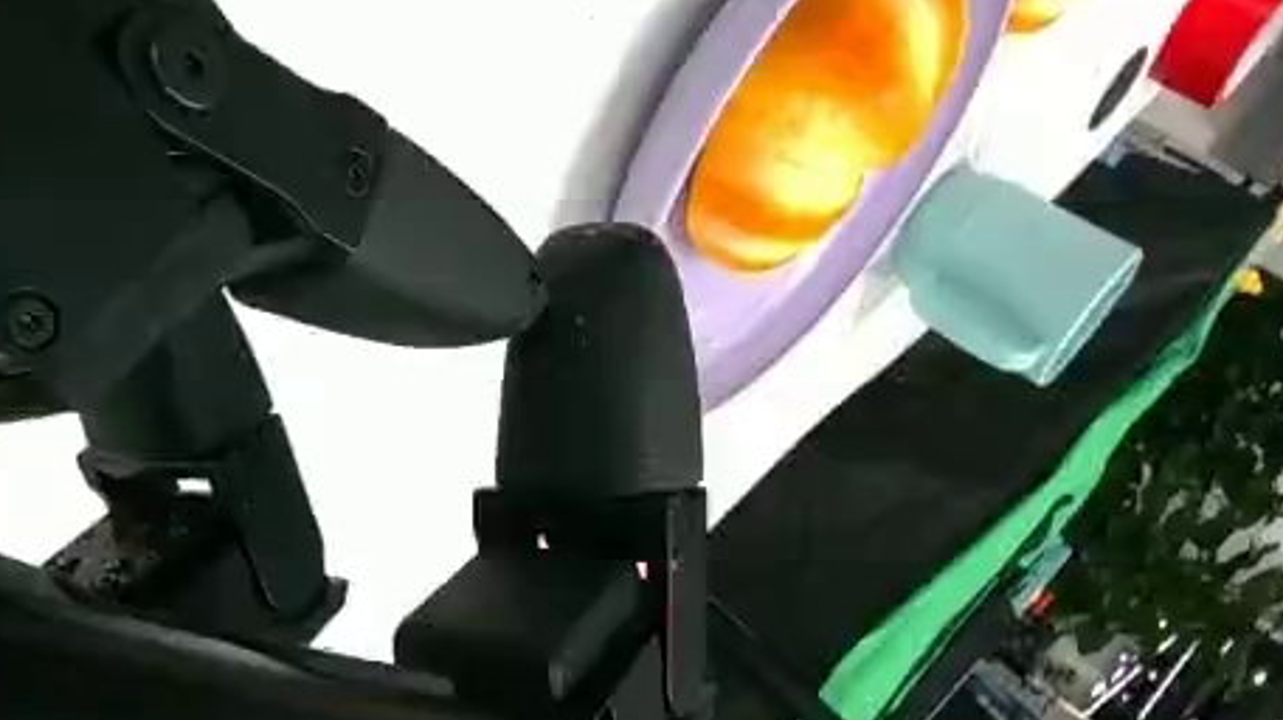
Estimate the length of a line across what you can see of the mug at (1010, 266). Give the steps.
Real size ≈ 7.9 cm
Endpoints: (968, 350), (1045, 200)
Size in pixels = √((1045 - 968)² + (350 - 200)²) = 169 px
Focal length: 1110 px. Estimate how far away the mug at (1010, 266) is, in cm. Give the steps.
Distance = focal length · real size / size in pixels = 1110 · 7.9 / 169 = 51.9 cm
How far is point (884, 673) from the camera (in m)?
1.023
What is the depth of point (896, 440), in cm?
103.9
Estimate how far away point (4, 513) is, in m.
0.222
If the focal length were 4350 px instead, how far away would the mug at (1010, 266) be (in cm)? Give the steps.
Distance = focal length · real size / size in pixels = 4350 · 7.9 / 169 = 203.3 cm
